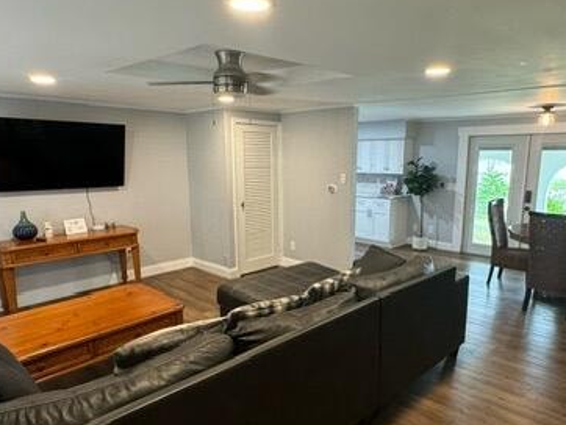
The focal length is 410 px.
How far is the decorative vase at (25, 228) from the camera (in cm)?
407.8
